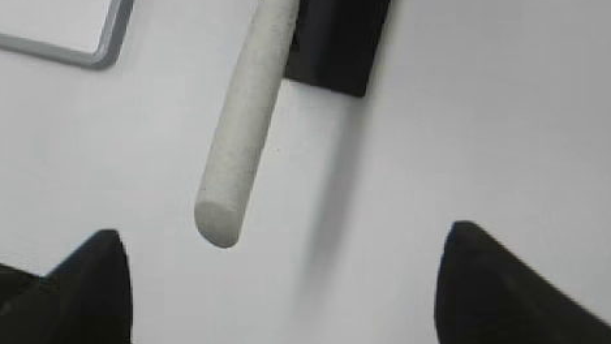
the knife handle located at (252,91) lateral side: Left
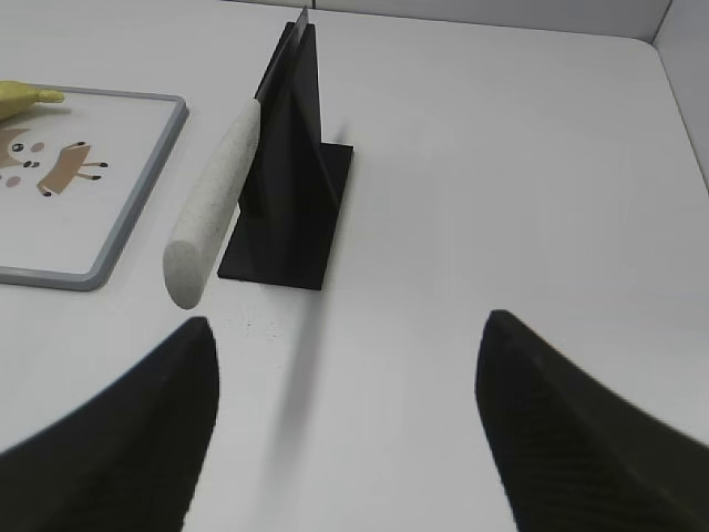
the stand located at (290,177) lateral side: Left
